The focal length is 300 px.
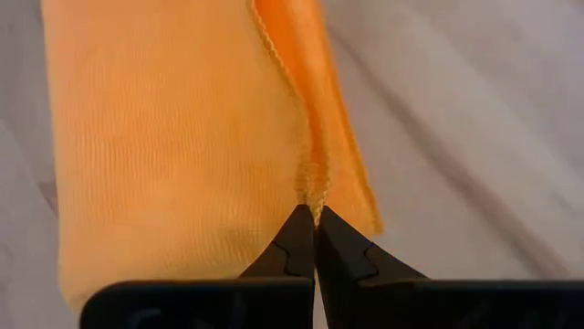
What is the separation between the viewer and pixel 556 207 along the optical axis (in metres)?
0.149

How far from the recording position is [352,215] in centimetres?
14.5

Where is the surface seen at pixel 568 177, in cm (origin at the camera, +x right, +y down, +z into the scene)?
(14.4, 0.6, 15.2)

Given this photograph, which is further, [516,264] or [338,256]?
[516,264]

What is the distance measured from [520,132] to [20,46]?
0.295 metres

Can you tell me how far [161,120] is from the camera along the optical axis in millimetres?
155

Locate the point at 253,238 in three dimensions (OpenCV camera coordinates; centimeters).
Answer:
(-1.7, 3.4, 14.0)

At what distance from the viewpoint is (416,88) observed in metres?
0.165

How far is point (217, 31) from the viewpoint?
0.538ft

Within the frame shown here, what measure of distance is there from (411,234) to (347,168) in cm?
4.6

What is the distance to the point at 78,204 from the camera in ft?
0.481

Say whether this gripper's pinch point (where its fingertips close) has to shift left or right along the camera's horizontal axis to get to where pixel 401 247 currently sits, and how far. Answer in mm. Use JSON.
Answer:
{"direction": "right", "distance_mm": 45}

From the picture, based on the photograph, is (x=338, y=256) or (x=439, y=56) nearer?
(x=338, y=256)

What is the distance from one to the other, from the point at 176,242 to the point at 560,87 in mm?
221

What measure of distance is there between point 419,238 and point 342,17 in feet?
0.435

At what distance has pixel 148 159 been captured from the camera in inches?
5.93

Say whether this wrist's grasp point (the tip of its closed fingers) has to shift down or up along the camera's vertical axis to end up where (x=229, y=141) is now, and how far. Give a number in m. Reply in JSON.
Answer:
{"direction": "up", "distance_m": 0.031}

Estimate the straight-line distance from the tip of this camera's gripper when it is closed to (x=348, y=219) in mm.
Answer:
40

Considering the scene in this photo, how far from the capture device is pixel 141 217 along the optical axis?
145 mm

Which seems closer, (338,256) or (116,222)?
(338,256)

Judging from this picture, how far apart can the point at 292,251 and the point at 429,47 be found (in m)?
0.156

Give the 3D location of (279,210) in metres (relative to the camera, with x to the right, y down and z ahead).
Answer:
(-0.005, 0.021, 0.142)

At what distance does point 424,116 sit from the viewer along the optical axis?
161mm

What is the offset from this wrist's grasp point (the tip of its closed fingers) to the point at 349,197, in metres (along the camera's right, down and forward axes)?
(0.019, -0.003, 0.038)

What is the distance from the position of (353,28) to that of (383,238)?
0.121m
